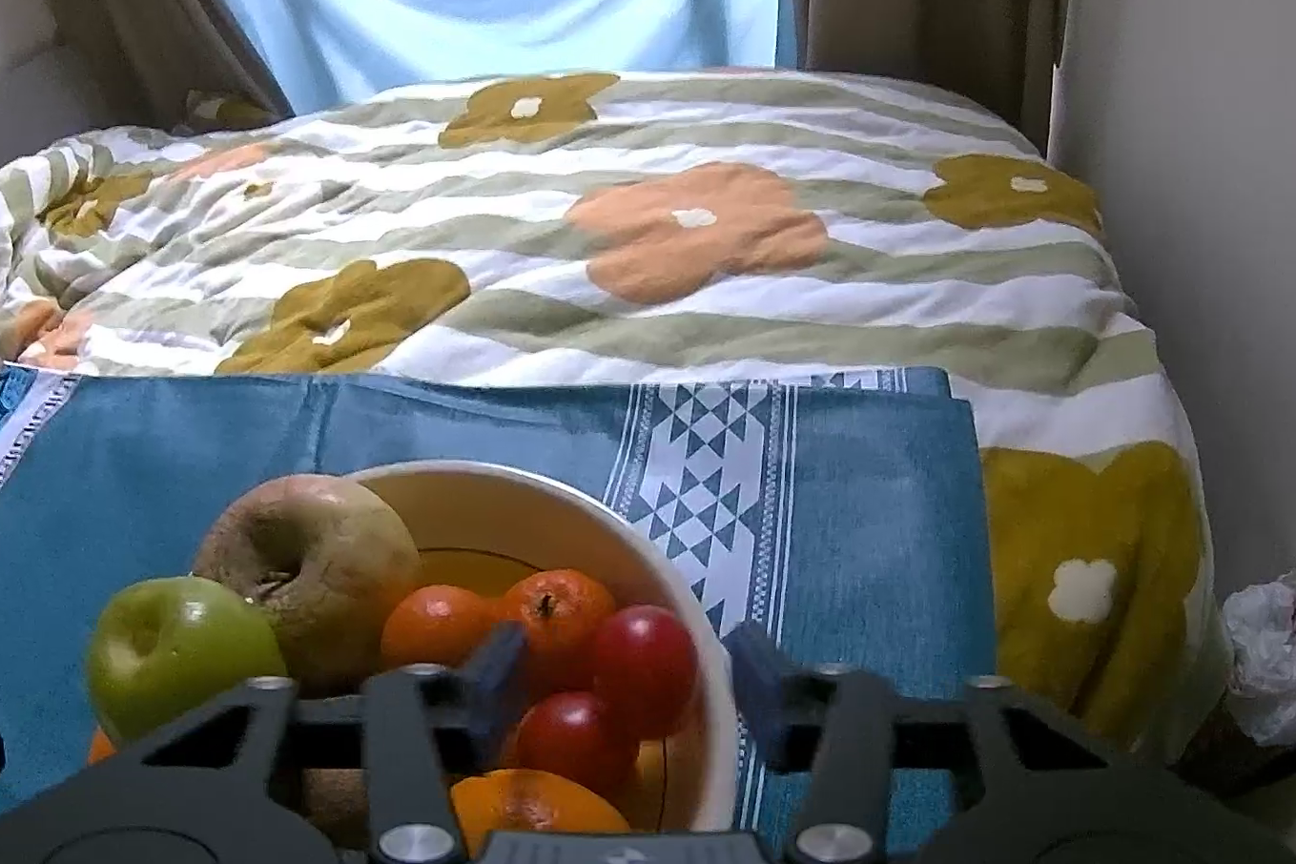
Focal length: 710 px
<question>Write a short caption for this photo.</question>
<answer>A gripper reaches over a bowl of colourful fruit beside a bed with a floral, striped cover.</answer>
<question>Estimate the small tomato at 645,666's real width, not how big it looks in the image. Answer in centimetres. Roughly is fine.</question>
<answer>3</answer>
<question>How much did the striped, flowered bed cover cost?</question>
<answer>The photo doesn't show what the bed cover cost, so I can't tell.</answer>
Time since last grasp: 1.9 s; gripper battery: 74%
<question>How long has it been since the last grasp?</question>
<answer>It has been 1.9 s since the last grasp.</answer>
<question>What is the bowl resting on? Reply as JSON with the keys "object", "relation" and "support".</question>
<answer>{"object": "bowl", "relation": "on", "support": "blue cloth"}</answer>
